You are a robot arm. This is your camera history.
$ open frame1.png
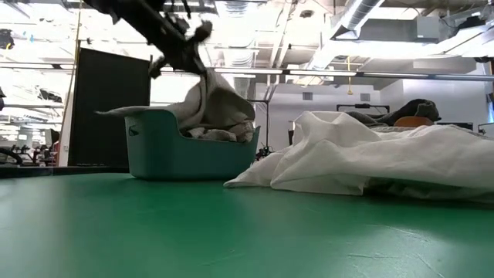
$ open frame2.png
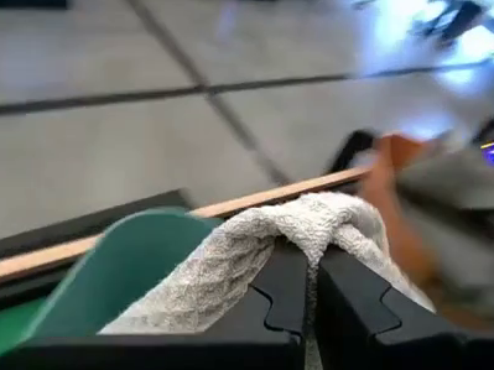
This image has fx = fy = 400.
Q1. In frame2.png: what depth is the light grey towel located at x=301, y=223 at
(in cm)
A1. 10

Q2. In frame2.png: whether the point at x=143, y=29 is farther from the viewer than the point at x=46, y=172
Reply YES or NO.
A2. YES.

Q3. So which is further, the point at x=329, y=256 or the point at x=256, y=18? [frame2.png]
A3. point at x=256, y=18

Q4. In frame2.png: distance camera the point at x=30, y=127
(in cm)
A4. 162

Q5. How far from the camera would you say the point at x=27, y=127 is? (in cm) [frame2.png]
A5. 161

